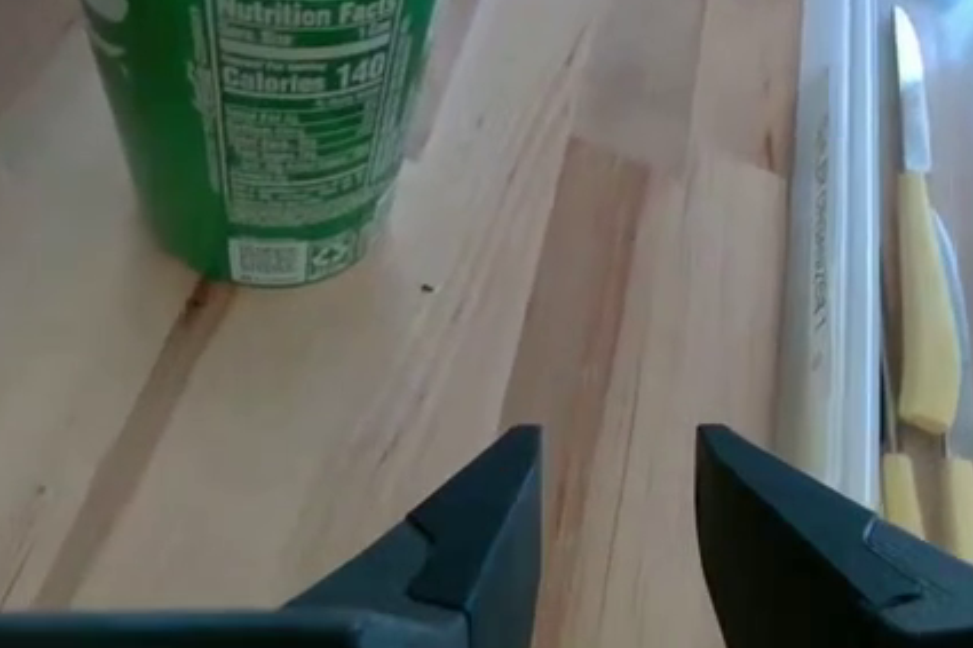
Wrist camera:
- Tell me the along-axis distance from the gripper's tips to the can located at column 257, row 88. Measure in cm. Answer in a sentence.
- The can located at column 257, row 88 is 3.5 cm ahead.
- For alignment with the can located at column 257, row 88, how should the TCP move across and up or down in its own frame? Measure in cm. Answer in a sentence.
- It's 6.0 cm left and 5.0 cm up.
